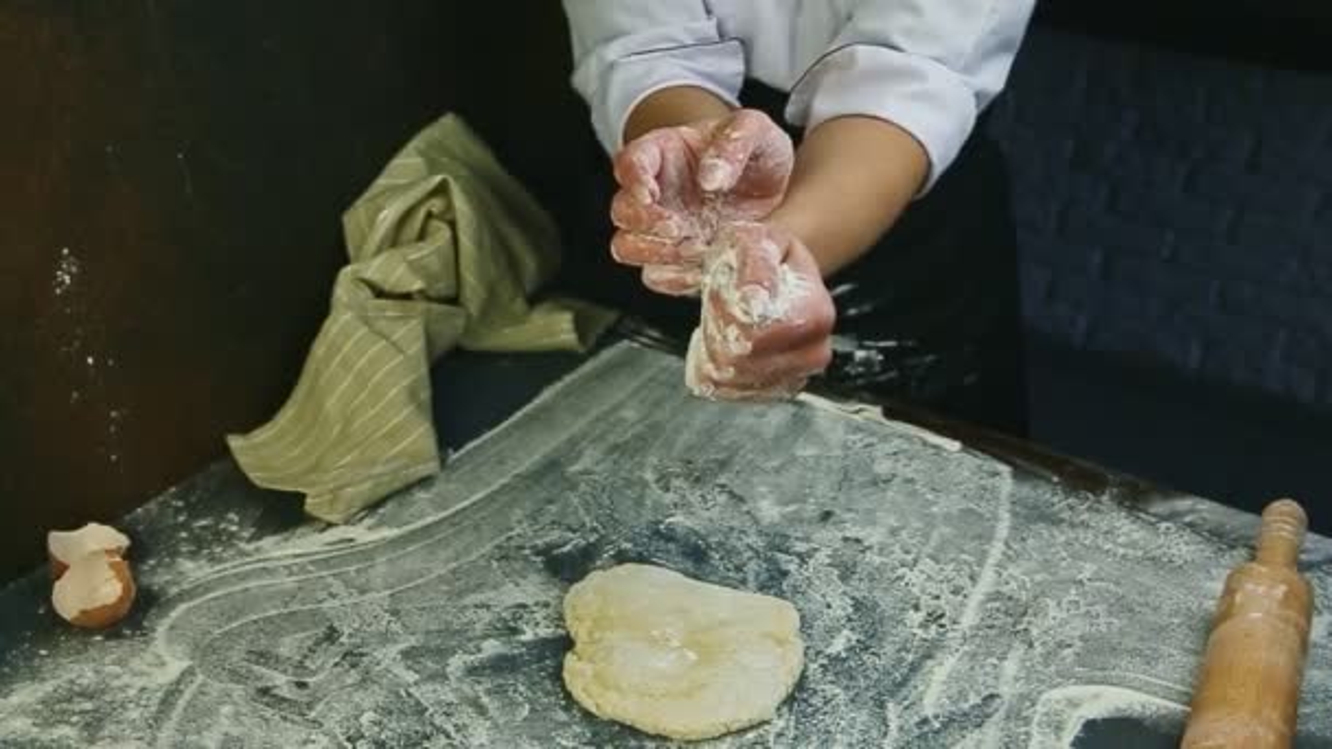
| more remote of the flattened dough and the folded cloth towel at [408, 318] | the folded cloth towel |
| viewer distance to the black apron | 1.83 metres |
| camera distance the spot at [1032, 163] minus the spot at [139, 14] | 0.65 metres |
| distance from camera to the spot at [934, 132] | 1.68 metres |
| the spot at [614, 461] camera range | 1.78 metres |
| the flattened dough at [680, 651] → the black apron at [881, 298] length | 0.38 metres |
